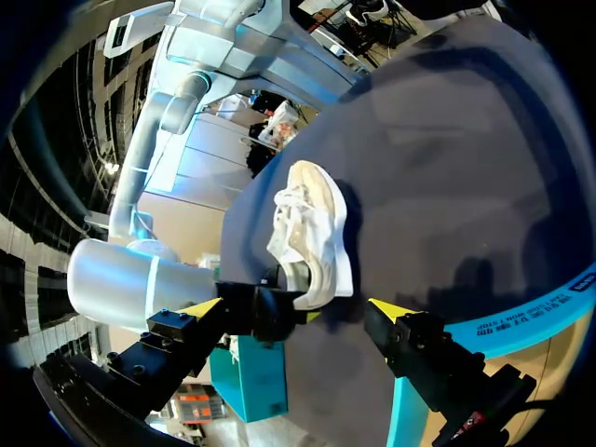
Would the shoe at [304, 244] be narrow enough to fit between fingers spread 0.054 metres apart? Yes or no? no
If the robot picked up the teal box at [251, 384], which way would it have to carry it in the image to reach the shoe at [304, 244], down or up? up
